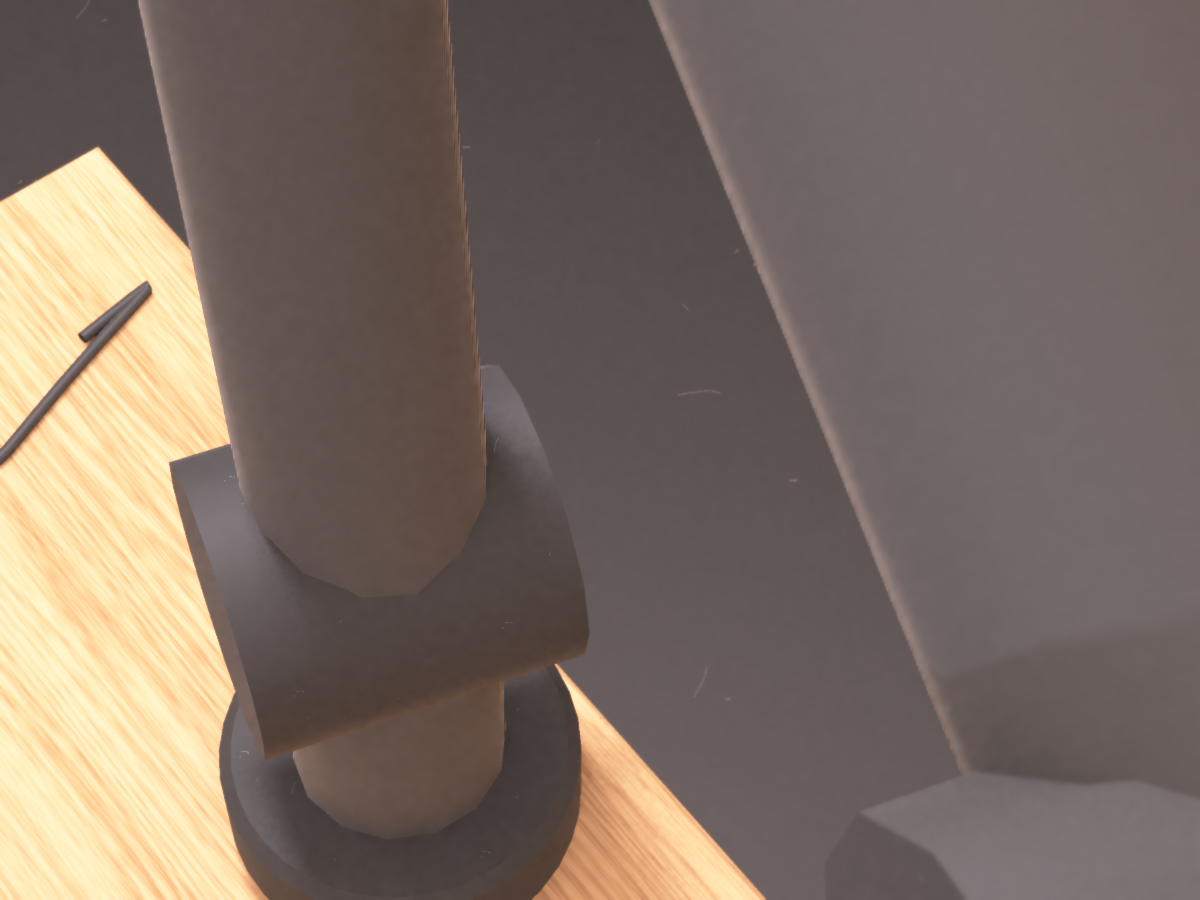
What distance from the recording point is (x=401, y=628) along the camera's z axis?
717 mm

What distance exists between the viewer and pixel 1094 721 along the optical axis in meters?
0.226

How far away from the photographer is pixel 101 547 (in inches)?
36.32

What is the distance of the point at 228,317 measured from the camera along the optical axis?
0.639m

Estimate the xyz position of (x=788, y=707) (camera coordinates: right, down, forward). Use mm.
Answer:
(110, 151, 1628)

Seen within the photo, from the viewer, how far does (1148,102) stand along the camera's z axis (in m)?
0.222

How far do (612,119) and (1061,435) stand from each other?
1.666 meters

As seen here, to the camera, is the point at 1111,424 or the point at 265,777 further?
the point at 265,777

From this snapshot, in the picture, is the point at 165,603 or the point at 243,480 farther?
the point at 165,603

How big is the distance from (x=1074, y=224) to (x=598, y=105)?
1673 mm

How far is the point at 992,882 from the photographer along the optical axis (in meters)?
0.217

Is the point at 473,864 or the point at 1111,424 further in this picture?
the point at 473,864

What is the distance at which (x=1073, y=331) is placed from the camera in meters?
0.223

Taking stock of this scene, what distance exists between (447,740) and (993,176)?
576 mm

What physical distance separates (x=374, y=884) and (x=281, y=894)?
0.109ft

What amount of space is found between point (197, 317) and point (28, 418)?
7.1 centimetres

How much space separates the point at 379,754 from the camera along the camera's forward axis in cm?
78.1

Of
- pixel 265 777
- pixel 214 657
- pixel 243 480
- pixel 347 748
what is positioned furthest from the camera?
pixel 214 657

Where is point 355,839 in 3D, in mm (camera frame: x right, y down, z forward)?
(-73, 116, 826)

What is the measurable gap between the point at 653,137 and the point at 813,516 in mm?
315

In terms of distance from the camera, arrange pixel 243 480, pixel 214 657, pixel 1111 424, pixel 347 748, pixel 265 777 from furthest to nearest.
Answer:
pixel 214 657 > pixel 265 777 > pixel 347 748 > pixel 243 480 > pixel 1111 424

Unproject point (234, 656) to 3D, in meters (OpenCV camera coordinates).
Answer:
(-0.096, 0.054, 0.731)

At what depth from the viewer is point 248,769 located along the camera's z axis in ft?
2.752
